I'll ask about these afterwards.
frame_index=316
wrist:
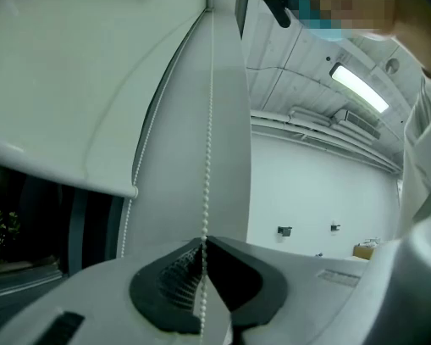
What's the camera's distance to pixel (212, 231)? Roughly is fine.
20 centimeters
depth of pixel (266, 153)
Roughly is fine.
193 centimeters
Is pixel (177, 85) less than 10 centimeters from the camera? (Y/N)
N
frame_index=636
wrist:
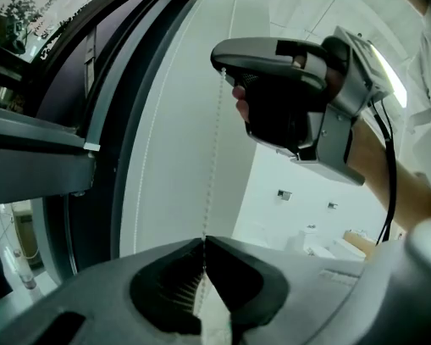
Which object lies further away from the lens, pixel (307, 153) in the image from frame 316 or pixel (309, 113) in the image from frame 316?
pixel (307, 153) in the image from frame 316
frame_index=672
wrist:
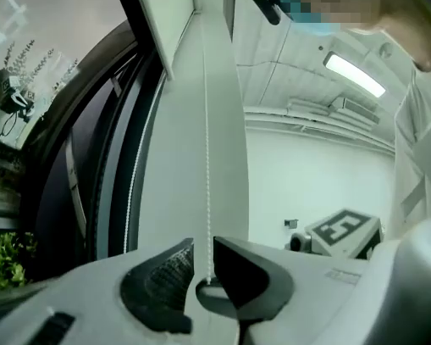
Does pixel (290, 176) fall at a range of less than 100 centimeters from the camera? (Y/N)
N
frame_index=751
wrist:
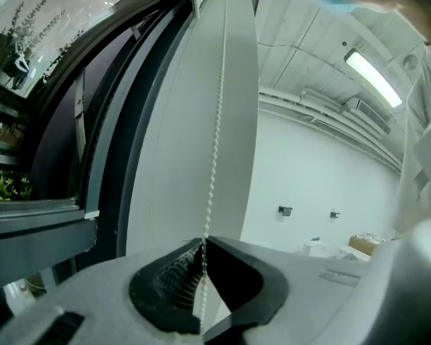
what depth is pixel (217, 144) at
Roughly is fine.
24 centimeters
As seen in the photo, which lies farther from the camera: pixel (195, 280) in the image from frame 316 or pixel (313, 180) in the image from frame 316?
pixel (313, 180) in the image from frame 316
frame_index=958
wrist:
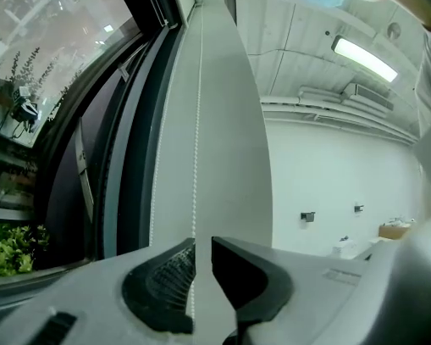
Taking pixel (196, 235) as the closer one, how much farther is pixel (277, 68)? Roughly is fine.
113 centimeters
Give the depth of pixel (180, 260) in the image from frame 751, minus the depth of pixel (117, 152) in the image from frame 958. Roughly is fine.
-11 centimeters
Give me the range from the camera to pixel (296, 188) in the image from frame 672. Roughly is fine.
181 centimeters
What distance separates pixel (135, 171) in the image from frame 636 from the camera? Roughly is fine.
22 centimeters
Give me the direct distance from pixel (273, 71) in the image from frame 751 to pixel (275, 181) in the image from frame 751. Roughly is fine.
154 centimeters
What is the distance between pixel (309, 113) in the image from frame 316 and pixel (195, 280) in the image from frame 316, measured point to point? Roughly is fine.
241 centimeters
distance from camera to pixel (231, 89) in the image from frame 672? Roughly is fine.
33 centimeters
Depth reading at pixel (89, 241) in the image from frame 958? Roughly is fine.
16 centimeters
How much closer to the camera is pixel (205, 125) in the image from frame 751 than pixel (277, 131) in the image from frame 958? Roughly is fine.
160 centimeters
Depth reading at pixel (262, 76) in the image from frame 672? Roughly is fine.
141 centimeters
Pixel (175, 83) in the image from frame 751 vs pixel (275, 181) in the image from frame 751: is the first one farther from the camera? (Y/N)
N
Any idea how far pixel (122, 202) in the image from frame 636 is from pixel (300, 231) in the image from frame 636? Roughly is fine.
231 centimeters
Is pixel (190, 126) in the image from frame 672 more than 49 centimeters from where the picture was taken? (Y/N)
N
